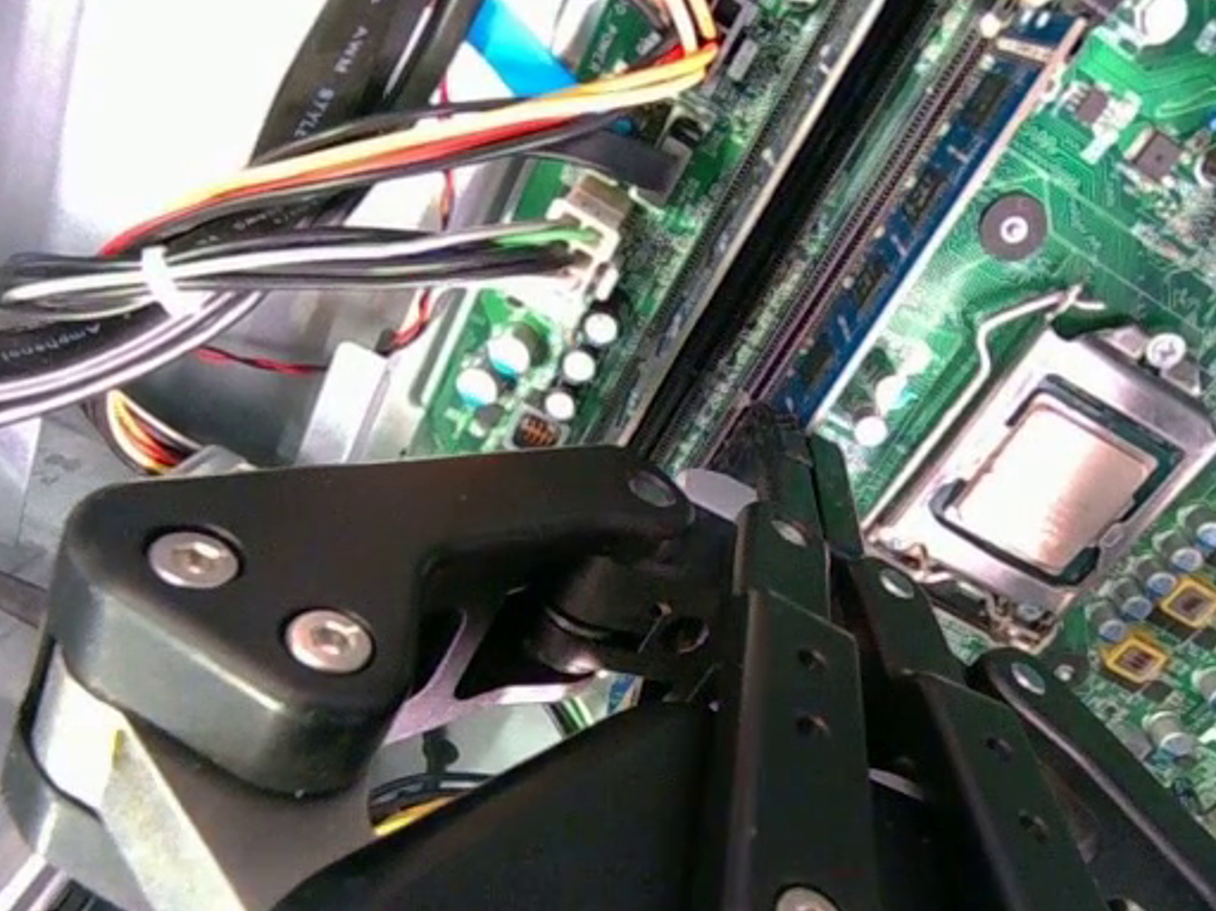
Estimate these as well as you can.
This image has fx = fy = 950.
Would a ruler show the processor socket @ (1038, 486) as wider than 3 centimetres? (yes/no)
Yes.

